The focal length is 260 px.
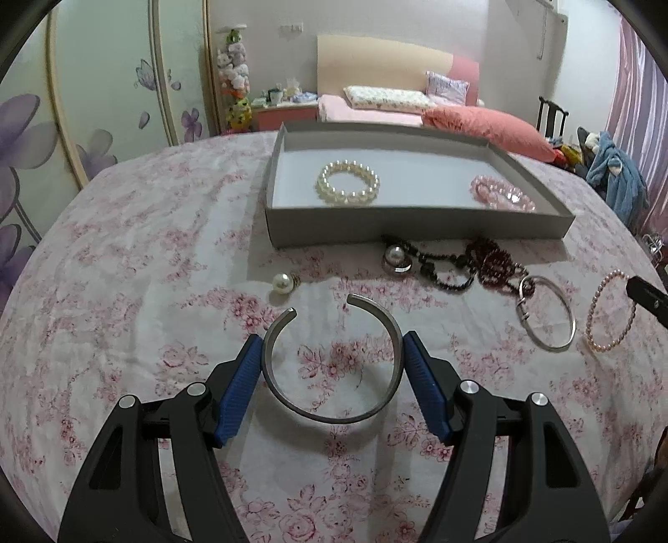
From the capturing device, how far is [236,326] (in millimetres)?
142

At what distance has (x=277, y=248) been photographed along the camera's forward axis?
0.18 m

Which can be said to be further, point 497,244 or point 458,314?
point 497,244

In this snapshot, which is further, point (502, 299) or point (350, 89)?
point (350, 89)

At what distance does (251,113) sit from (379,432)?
2114 mm

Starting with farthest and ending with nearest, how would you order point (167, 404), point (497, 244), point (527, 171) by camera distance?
point (527, 171)
point (497, 244)
point (167, 404)

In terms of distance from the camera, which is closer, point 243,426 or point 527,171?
point 243,426

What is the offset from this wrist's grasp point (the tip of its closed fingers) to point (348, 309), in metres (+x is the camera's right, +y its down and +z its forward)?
(0.009, -0.012, 0.022)

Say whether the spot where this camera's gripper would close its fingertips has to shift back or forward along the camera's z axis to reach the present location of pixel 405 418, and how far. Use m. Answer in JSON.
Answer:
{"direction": "back", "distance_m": 0.021}

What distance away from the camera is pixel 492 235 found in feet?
0.65

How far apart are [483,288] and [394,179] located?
15.2 centimetres

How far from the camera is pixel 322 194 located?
0.23 meters

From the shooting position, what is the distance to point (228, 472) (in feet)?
0.28

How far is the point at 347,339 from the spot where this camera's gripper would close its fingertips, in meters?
0.01

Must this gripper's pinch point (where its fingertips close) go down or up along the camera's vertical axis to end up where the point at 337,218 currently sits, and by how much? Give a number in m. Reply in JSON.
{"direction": "up", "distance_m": 0.070}

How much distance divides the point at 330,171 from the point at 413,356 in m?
0.21

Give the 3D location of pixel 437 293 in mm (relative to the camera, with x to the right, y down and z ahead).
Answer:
(70, 15, 161)

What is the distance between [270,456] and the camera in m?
0.10

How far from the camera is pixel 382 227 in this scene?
0.584 feet

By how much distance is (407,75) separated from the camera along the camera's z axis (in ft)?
5.30

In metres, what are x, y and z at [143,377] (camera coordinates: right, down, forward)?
(-0.112, 0.063, 0.112)

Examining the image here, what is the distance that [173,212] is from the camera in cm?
21.7

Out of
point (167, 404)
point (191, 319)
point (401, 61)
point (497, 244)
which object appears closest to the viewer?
point (167, 404)

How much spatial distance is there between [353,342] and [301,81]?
2.21 meters

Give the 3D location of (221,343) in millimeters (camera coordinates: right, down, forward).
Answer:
(-63, 41, 133)

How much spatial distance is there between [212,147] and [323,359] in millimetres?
356

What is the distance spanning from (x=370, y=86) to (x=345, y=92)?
0.818ft
